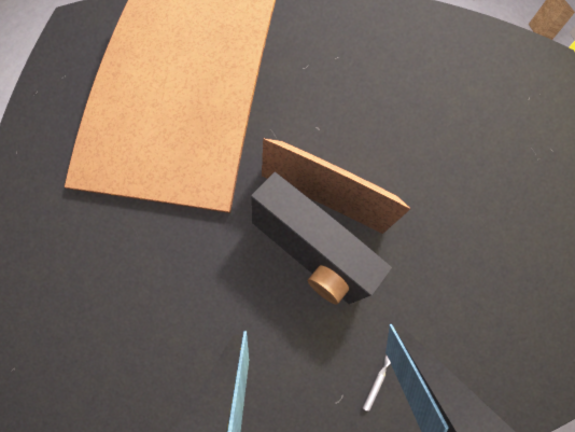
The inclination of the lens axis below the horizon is 69 degrees.
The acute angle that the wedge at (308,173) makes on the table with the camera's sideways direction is 25 degrees.
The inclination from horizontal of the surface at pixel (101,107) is 14 degrees.
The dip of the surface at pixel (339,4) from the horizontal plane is 0 degrees.
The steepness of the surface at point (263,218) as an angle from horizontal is 90 degrees.
